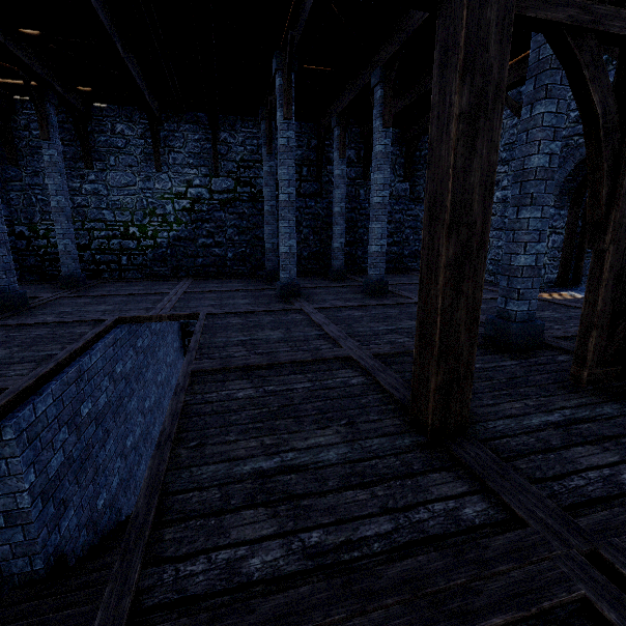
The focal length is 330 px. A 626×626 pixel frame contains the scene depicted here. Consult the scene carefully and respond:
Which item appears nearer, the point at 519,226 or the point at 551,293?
the point at 519,226

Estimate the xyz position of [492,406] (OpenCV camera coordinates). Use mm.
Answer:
(1665, 868, 3070)

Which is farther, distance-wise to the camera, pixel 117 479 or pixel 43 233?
pixel 43 233

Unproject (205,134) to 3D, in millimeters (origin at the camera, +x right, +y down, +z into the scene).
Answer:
(-4002, -6670, 12356)

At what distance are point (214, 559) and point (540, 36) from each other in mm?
5990

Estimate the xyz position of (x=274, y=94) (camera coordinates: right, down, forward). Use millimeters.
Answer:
(-1184, -6637, 10067)

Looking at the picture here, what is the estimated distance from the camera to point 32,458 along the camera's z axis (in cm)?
336

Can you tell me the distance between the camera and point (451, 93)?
2040 mm

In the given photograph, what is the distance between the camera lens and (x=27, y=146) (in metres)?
11.2

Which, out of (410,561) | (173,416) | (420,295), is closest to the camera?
(410,561)

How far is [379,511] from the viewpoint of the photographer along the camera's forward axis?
192cm

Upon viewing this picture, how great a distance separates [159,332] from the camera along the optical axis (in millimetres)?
9538

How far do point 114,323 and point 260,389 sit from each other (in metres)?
4.22

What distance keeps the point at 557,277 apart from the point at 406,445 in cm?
975

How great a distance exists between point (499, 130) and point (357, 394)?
244 centimetres

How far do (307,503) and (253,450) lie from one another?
0.64 metres

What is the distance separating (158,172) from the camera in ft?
40.2

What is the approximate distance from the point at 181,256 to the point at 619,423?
43.2 ft

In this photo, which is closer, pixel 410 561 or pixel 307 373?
pixel 410 561

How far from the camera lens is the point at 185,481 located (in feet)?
7.03

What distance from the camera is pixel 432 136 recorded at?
224 centimetres

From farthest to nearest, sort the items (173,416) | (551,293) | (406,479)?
(551,293)
(173,416)
(406,479)

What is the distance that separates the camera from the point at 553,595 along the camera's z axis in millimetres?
1427
